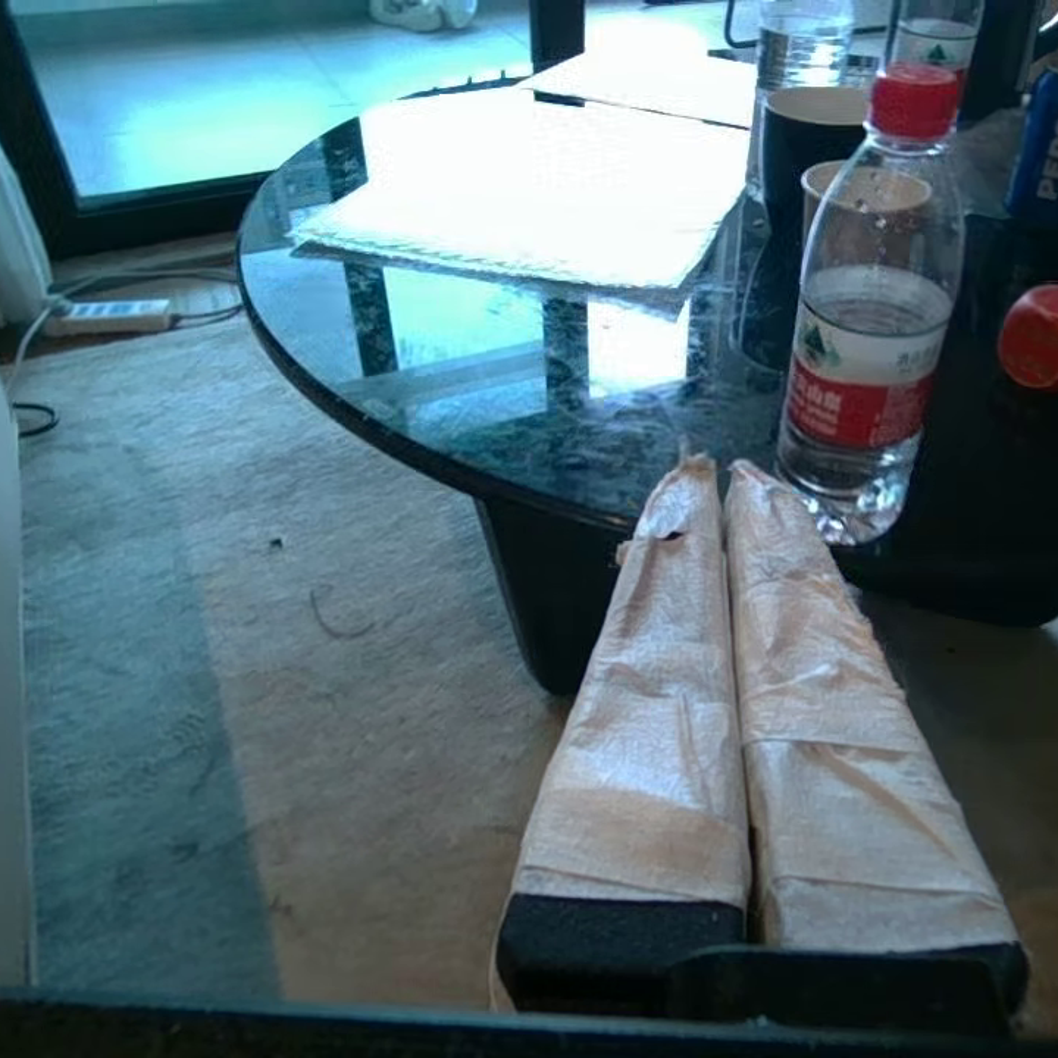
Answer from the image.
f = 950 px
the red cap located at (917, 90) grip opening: 1.3 in
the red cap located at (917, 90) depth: 13.4 in
